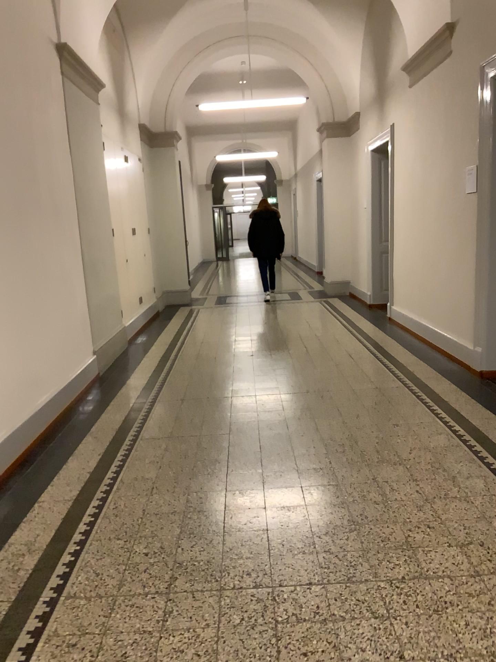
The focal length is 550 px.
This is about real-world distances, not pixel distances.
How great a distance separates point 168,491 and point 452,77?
4261mm

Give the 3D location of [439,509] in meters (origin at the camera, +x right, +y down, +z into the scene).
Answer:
(0.91, 0.87, 2.59)

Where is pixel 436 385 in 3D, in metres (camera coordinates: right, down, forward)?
(1.49, 0.48, 4.32)

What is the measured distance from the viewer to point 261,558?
7.58ft

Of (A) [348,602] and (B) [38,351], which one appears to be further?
(B) [38,351]

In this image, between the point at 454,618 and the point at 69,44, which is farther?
the point at 69,44

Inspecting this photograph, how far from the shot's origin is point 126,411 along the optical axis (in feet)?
13.6

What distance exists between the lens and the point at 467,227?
186 inches

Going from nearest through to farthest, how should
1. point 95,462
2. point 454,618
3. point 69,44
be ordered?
point 454,618 → point 95,462 → point 69,44

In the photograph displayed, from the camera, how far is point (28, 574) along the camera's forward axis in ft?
7.38

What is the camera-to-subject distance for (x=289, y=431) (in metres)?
3.63

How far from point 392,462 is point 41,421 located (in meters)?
2.28

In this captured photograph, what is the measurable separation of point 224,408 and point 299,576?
2.06m

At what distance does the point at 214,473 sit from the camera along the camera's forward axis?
3123 millimetres

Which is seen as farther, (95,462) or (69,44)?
(69,44)

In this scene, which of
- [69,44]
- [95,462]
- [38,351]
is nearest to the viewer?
[95,462]

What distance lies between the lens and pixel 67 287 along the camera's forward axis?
15.4 feet

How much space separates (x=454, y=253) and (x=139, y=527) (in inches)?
147

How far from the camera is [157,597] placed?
2086 millimetres

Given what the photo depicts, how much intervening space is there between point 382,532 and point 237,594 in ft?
2.40

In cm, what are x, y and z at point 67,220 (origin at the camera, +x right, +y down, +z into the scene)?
(-157, -91, 480)

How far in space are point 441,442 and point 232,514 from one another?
1.42m

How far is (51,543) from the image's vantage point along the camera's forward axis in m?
2.45
